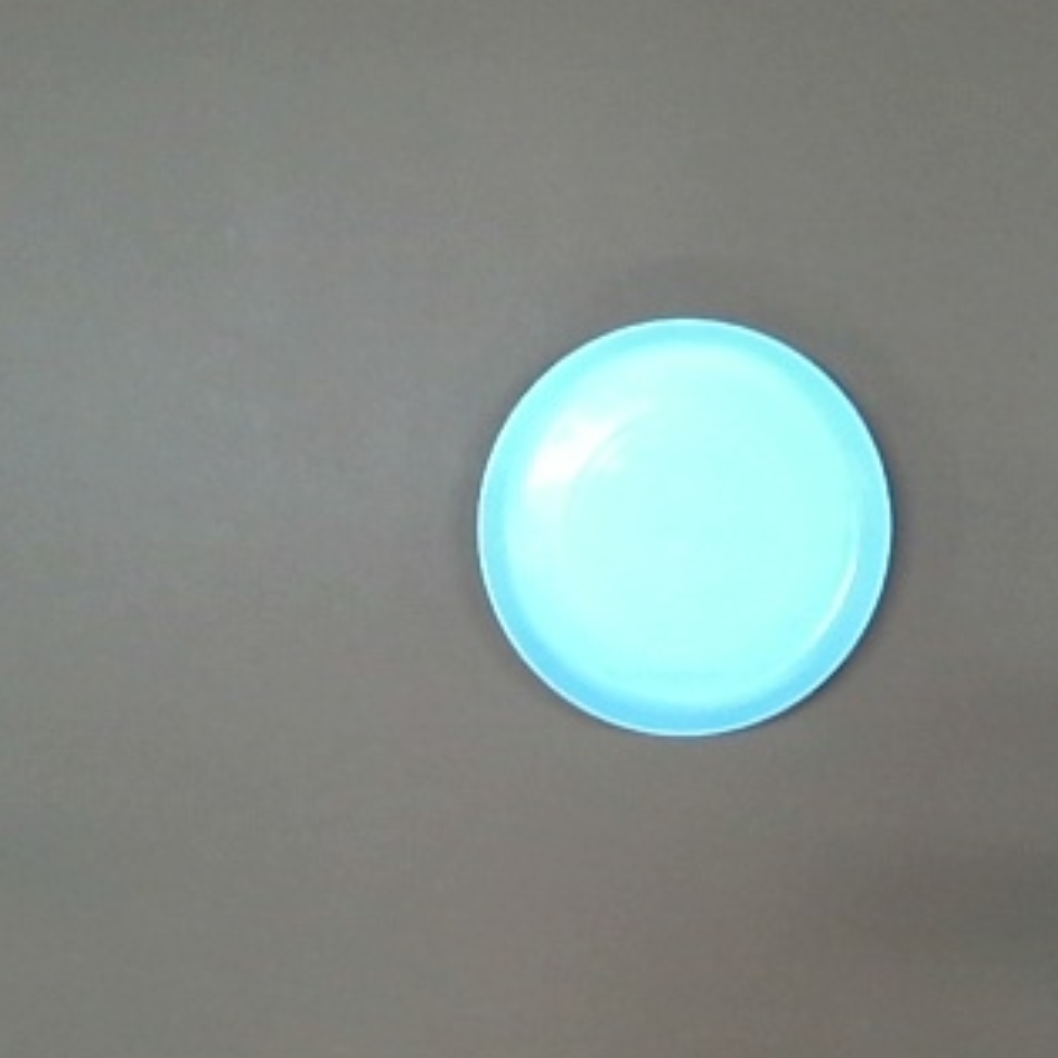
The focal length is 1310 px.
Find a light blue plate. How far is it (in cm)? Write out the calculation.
Position in the image: (686, 508)
Endpoints: (683, 320), (683, 733)
Span in pixels = 733 − 320 = 413 px
Physical span ≈ 18.5 cm
Depth = focal length × physical span / span in pixels = 1310 × 18.5 / 413 = 58.7 cm
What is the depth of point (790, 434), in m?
0.584
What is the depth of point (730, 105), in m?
0.575
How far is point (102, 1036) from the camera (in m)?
0.651
